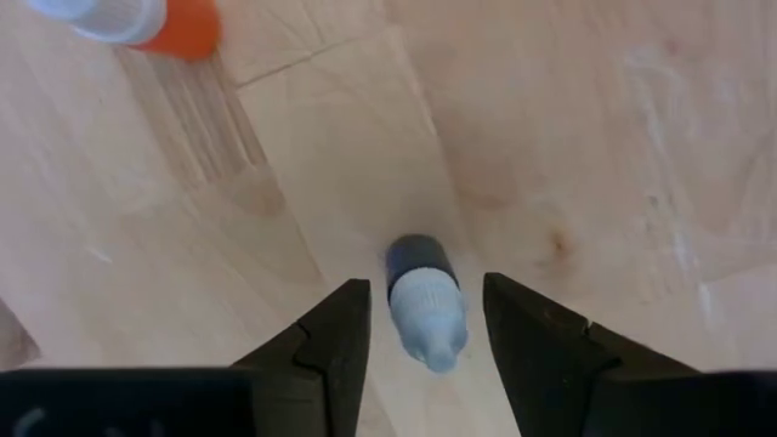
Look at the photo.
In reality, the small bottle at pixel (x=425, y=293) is 0.7 inches wide.
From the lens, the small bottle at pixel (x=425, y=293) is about 3.8 inches away.
